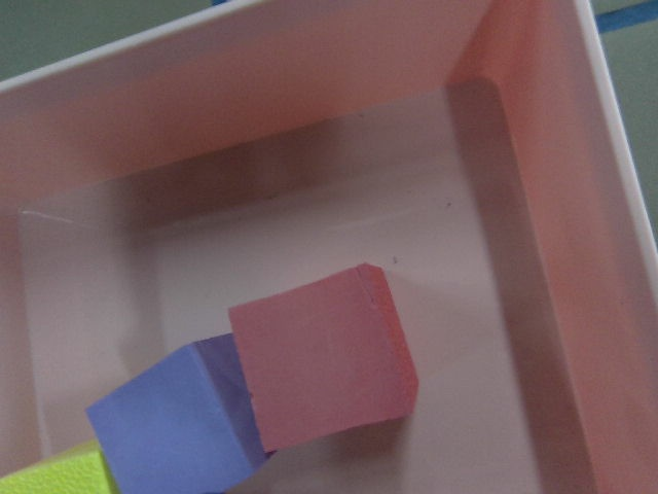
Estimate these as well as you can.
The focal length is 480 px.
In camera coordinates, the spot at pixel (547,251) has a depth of 22.4 cm.
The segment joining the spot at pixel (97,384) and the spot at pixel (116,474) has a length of 8.9 cm.
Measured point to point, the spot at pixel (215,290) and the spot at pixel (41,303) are 11.9 cm apart.
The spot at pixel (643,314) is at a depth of 13.7 cm.
